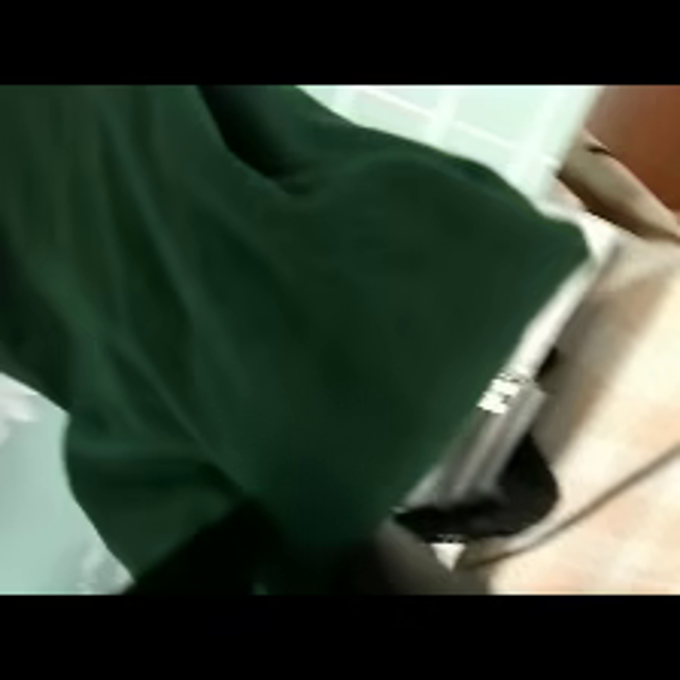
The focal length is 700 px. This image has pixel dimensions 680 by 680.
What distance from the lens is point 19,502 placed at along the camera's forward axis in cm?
48.4

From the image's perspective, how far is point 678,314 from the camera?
539 millimetres

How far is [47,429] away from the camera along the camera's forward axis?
465 millimetres

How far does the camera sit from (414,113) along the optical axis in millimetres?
394

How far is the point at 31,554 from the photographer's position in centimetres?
50.3

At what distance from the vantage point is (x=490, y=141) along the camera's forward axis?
1.322 ft

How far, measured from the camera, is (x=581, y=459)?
592 millimetres
